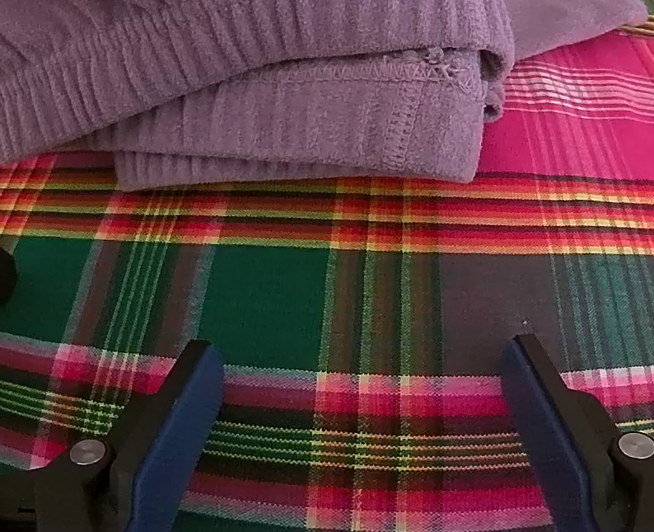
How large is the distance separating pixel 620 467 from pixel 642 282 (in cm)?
8.2

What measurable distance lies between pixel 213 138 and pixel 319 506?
10.9cm

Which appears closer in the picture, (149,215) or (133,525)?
(133,525)

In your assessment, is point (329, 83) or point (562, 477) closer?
point (562, 477)

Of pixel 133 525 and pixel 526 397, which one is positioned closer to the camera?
pixel 133 525

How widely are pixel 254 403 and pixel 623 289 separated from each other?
0.358 feet

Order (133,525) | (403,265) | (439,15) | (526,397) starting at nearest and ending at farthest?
(133,525) → (526,397) → (439,15) → (403,265)

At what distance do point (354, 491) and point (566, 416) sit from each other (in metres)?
0.055

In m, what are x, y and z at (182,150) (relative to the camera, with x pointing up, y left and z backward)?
(0.036, 0.047, -0.155)

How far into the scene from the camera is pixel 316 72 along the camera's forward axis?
5.49 inches

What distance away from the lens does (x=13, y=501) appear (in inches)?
2.78

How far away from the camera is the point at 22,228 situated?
167mm

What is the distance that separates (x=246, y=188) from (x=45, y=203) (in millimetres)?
82

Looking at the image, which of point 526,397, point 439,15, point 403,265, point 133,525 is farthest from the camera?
point 403,265

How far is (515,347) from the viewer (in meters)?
0.110

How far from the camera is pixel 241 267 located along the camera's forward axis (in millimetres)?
150

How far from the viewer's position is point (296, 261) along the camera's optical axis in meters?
0.149

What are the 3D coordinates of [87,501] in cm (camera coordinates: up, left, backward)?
(-3.8, 3.9, -6.9)

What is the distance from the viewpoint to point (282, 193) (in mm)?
164

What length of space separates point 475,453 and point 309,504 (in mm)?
42

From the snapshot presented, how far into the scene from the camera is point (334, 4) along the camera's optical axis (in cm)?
12.5

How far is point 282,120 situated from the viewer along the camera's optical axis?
14.6 cm

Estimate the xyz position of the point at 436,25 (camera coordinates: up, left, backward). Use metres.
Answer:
(0.065, -0.030, -0.126)
